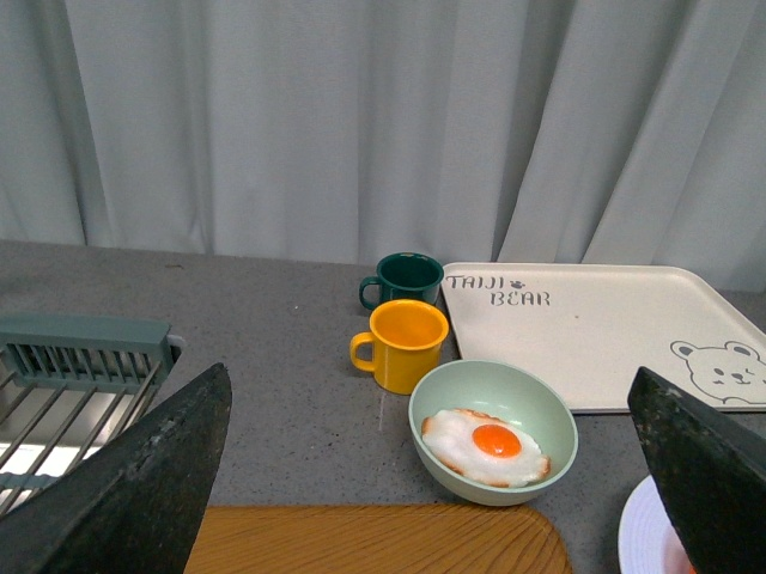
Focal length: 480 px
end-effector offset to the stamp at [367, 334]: No stamp in view.
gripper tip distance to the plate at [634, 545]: 32.0 centimeters.
